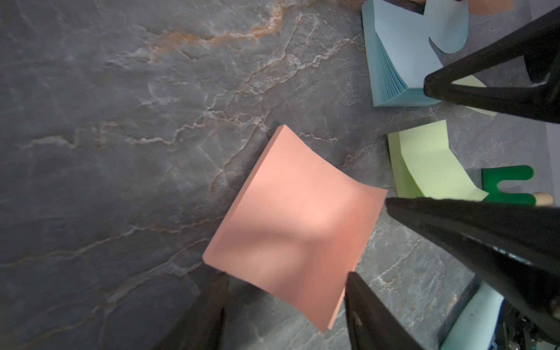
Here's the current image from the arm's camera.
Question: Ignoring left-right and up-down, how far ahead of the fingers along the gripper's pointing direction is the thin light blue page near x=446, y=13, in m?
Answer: 0.205 m.

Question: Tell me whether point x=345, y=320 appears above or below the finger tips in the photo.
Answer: Below.

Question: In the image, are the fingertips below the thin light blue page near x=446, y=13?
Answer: Yes.

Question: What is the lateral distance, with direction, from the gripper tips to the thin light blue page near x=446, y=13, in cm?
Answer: Right: 18.1 cm.

